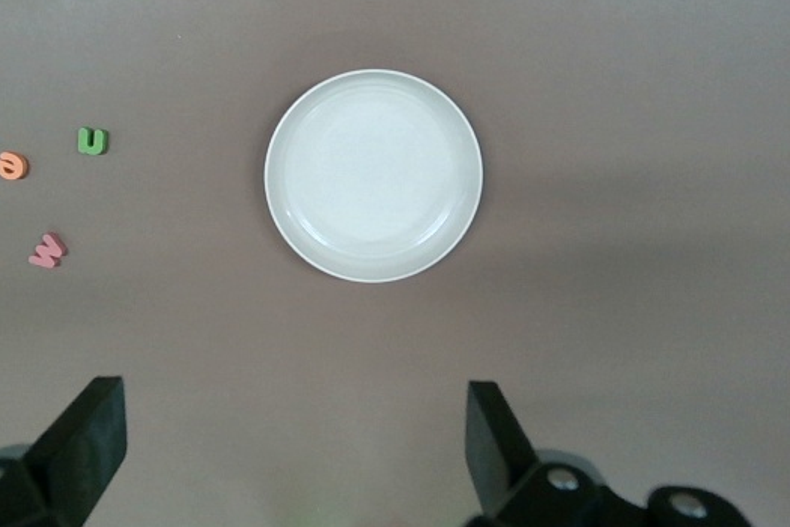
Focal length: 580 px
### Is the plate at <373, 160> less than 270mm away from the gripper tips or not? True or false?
False

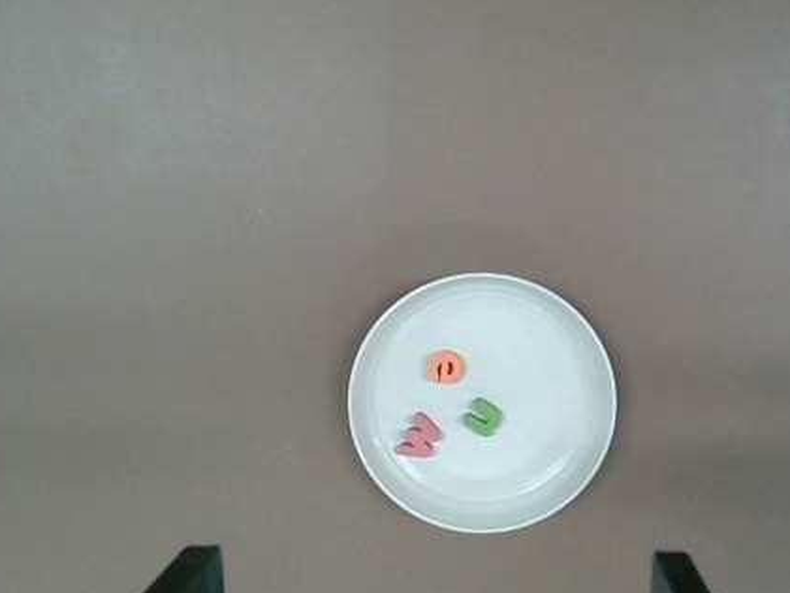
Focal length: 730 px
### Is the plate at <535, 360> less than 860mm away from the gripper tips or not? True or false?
True

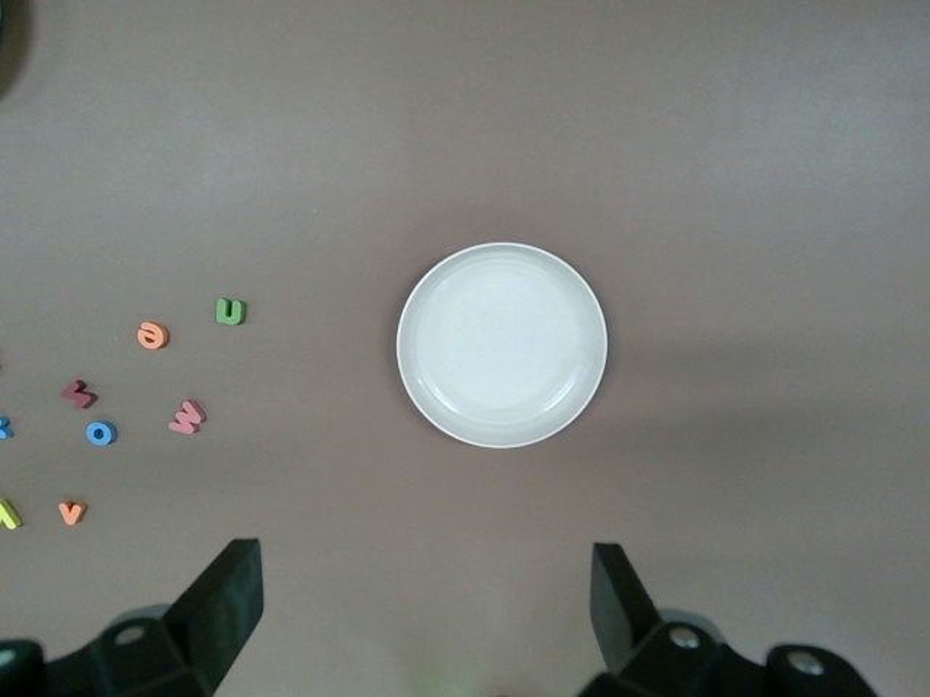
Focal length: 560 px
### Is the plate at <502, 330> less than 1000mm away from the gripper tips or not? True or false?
True

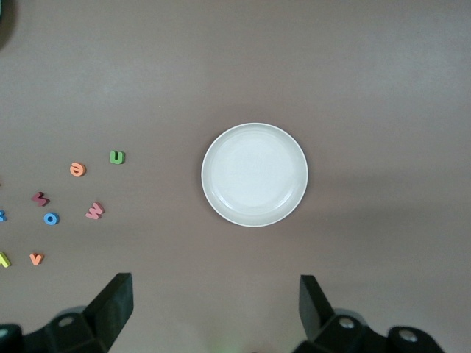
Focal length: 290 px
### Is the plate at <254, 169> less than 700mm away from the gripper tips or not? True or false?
True

